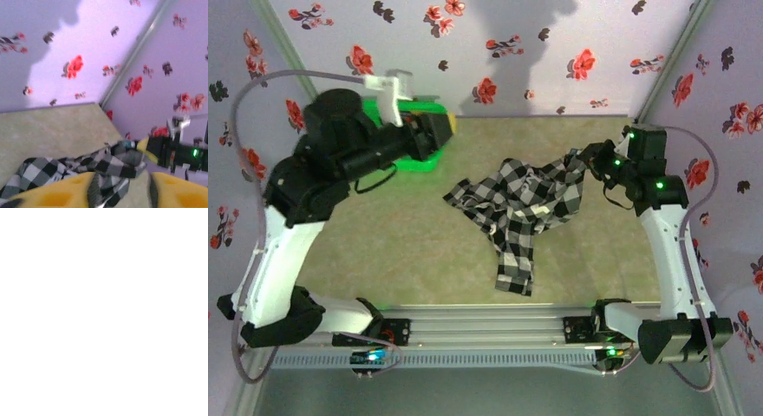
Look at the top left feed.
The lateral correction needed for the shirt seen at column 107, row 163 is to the left.
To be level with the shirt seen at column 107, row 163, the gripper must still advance 27 centimeters.
